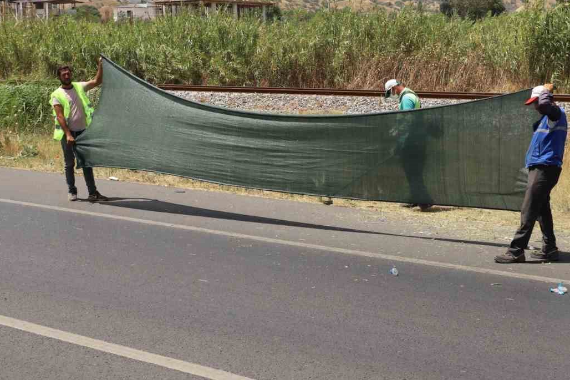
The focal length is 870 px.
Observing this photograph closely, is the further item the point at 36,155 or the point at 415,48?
the point at 415,48

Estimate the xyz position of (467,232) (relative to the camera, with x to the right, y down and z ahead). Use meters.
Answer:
(2.06, 0.48, 9.88)

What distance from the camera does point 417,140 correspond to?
9756 millimetres

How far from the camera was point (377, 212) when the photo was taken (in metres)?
11.2

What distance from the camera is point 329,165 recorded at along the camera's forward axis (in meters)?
10.3

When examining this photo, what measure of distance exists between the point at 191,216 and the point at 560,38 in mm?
14092

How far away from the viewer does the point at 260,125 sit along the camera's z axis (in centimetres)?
1073

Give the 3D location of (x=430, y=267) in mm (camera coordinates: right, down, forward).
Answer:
(1335, 711, 8035)

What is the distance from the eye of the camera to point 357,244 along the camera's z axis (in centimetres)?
907

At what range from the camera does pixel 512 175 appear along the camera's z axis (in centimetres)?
913

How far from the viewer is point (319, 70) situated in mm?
25953

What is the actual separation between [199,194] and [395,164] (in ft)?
11.8

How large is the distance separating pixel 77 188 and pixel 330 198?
12.1 feet

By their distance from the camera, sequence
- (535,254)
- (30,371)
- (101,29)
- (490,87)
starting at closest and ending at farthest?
(30,371) < (535,254) < (490,87) < (101,29)

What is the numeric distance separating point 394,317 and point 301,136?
171 inches

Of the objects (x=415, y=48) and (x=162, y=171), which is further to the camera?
(x=415, y=48)

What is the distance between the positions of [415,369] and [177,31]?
2378cm

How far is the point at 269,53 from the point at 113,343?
21.3 m

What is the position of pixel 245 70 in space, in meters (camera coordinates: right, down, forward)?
(-1.21, -3.63, 26.56)

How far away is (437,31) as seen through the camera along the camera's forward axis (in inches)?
975

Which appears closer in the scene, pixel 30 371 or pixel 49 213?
pixel 30 371

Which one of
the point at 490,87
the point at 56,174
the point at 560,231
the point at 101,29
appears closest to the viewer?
the point at 560,231

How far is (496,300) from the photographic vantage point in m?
6.92
